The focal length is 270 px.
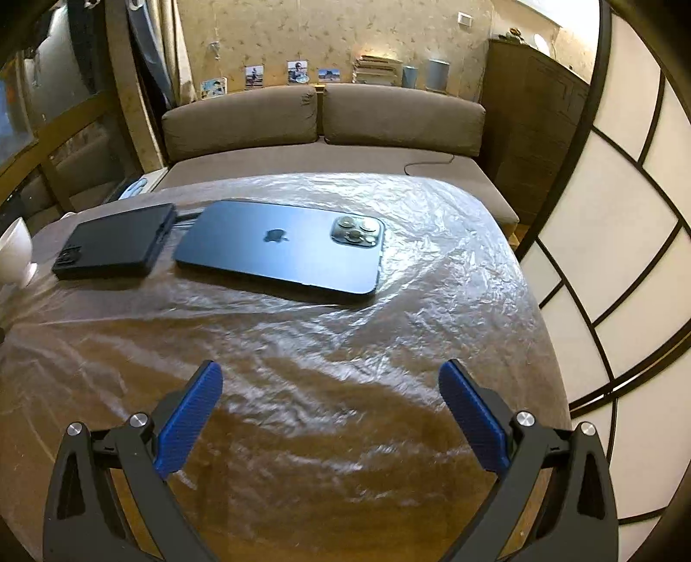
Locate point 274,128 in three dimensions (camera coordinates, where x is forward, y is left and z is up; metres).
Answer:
(1.227, 0.322, 0.881)

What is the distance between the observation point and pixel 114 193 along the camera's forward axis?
111.7 cm

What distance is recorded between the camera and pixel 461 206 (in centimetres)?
21.2

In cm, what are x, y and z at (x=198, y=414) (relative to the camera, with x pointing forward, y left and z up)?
(8.3, 5.1, -4.6)

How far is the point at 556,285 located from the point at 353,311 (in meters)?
1.034

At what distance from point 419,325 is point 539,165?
171.9cm

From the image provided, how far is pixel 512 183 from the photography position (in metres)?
1.241

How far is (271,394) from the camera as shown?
0.393 feet

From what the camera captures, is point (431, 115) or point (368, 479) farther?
point (431, 115)

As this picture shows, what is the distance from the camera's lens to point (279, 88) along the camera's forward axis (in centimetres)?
110.6

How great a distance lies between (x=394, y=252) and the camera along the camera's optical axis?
17.5 centimetres

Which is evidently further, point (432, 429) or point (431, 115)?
point (431, 115)

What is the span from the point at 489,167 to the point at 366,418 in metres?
1.675

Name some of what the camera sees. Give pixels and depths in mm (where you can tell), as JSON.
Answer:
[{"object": "white paper screen", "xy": [605, 242]}, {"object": "brown sofa", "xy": [320, 121], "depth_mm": 1272}, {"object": "blue phone", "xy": [285, 255], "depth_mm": 164}, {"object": "black cased phone", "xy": [115, 247], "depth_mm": 163}]

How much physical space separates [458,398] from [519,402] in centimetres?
6.1

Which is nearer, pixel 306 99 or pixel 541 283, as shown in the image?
pixel 541 283

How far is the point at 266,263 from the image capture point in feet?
0.525

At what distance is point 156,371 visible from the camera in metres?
0.122
